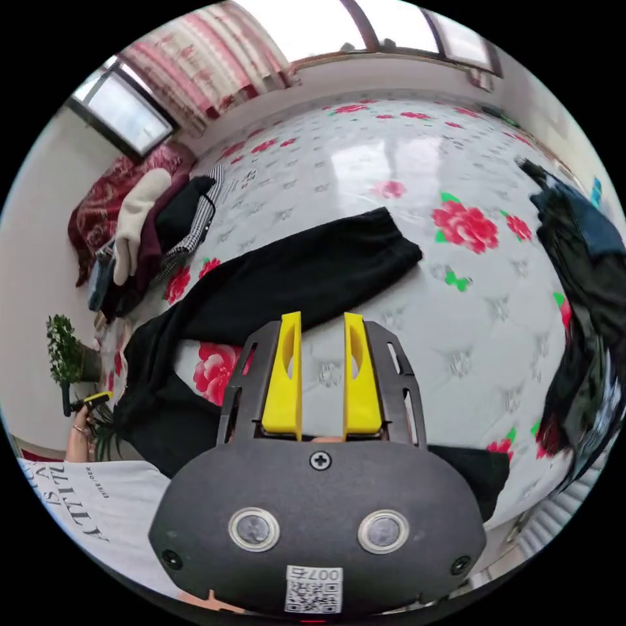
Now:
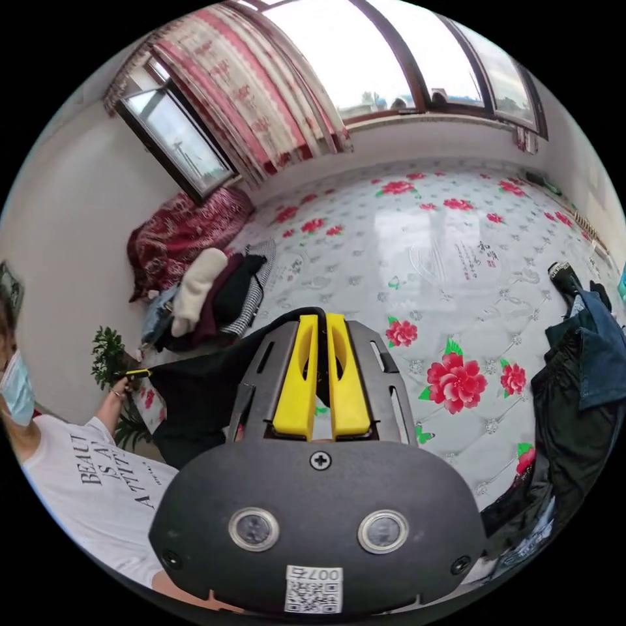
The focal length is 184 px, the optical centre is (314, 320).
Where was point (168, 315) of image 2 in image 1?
[109, 261]
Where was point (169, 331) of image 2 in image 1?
[112, 281]
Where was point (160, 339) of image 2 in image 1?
[105, 299]
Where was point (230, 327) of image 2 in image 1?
[178, 244]
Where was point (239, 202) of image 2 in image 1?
[181, 154]
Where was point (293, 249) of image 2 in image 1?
[245, 167]
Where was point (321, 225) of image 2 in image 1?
[273, 143]
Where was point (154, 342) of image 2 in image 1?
[100, 307]
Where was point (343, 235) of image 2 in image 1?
[299, 143]
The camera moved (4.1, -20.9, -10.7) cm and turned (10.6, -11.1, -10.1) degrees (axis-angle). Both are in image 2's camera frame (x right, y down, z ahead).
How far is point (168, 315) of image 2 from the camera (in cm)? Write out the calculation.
Match in image 1: (109, 261)
Lens distortion: too large to triangulate
Depth by eye ≈ 63.8 cm
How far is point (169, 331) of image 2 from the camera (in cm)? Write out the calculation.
Match in image 1: (112, 281)
Lens distortion: too large to triangulate
Depth by eye ≈ 68.5 cm
